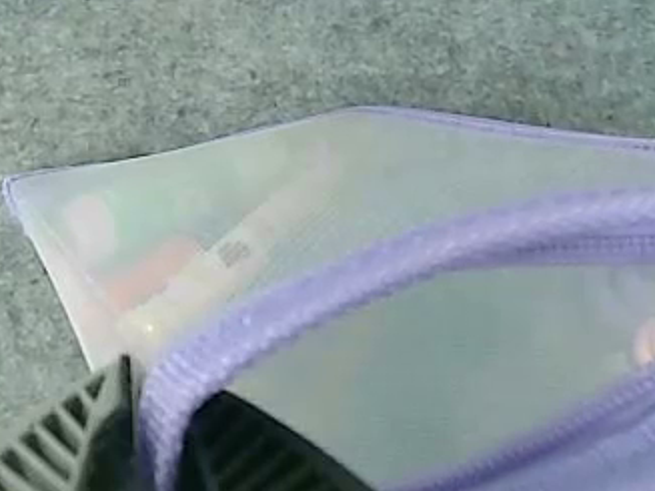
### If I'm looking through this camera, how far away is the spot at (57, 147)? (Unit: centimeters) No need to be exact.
Approx. 31 centimeters.

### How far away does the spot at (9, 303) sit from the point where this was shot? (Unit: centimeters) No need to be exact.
Approx. 29 centimeters.

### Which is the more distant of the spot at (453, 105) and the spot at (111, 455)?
The spot at (453, 105).

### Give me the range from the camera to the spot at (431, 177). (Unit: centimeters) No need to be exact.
Approx. 30 centimeters.

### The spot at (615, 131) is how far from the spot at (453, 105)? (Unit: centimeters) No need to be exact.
Approx. 6 centimeters.

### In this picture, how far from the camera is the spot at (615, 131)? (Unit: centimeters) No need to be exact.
Approx. 33 centimeters.

